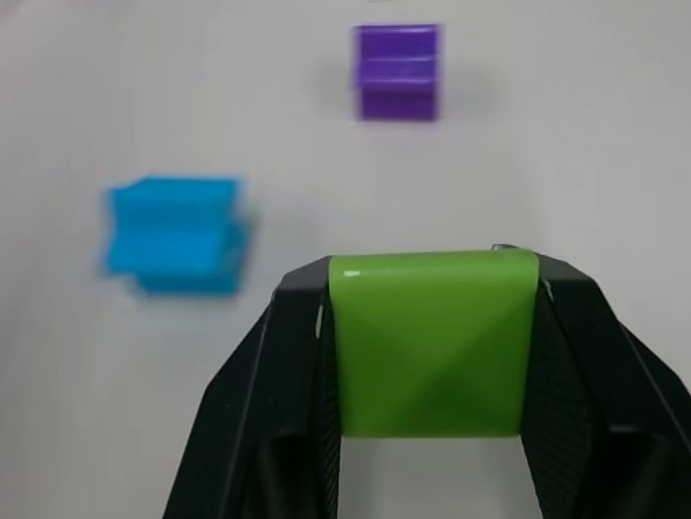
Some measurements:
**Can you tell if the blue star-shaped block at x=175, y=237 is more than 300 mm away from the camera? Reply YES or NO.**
NO

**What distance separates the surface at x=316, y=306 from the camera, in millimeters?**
71 mm

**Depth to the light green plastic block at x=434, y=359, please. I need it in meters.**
0.079 m

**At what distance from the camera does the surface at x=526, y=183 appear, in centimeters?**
18.2 cm

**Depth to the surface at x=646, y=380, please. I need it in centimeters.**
6.2 cm

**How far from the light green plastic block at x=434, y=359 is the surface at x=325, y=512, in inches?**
1.0 in

